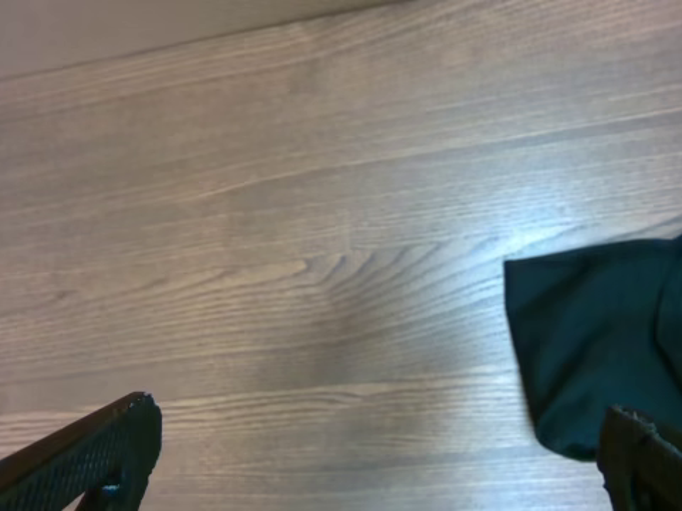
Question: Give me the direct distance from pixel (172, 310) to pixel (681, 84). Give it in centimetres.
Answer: 54.1 centimetres

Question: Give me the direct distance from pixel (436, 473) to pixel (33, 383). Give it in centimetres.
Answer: 42.1 centimetres

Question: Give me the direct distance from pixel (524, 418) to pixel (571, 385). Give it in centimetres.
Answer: 5.5 centimetres

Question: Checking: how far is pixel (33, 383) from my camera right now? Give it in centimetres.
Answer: 50.6 centimetres

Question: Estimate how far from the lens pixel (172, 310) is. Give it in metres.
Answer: 0.483 metres

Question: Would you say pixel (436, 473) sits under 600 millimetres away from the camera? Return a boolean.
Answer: true

